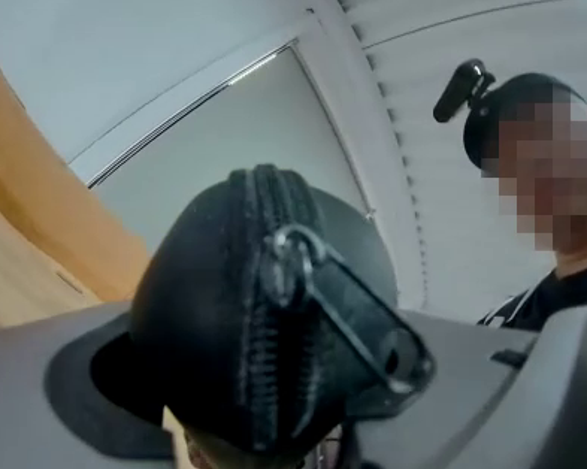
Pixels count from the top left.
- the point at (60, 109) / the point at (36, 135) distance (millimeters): 126
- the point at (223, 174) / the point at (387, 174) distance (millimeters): 1522
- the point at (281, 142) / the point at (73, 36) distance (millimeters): 1221
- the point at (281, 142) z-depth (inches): 53.1
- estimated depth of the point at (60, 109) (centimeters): 42.0
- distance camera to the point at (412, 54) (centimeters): 121.2
